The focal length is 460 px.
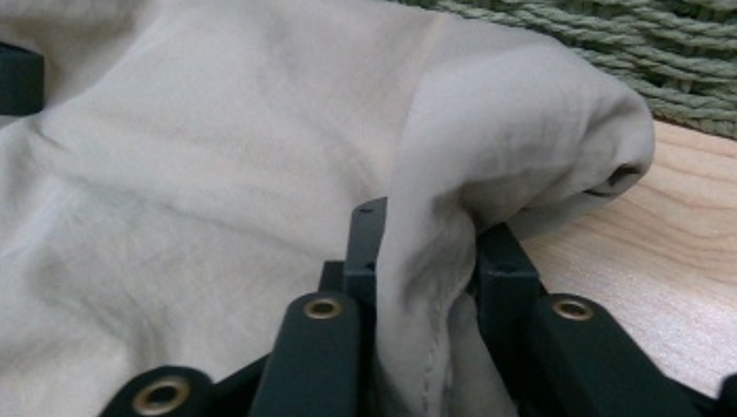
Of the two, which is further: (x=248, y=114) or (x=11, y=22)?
(x=11, y=22)

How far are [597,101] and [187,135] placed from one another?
95mm

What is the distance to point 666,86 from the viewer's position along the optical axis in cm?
12.1

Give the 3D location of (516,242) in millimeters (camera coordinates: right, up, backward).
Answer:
(26, -6, -80)

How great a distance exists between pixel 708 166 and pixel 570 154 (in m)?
0.07

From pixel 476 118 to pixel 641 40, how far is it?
7.1 cm

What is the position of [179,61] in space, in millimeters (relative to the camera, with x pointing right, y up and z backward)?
(-56, 43, -136)

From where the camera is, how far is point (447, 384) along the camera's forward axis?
67 mm

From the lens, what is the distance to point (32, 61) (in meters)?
0.14

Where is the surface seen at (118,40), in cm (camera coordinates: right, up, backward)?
(-8.5, 5.7, -15.6)

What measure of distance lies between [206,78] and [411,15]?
0.06 metres

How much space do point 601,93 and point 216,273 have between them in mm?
80

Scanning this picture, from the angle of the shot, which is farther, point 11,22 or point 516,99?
point 11,22

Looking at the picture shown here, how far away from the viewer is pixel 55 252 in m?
0.10

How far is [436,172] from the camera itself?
0.235ft

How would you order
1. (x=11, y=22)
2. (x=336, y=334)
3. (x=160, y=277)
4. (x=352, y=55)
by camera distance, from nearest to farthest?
(x=336, y=334), (x=160, y=277), (x=352, y=55), (x=11, y=22)

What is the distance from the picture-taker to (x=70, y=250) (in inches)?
4.00

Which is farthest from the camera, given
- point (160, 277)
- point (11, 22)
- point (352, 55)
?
point (11, 22)

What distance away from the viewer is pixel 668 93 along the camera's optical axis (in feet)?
0.40

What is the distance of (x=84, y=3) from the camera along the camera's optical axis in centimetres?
15.3

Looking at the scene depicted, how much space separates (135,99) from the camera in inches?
5.23

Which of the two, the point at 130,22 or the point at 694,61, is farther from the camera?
the point at 130,22
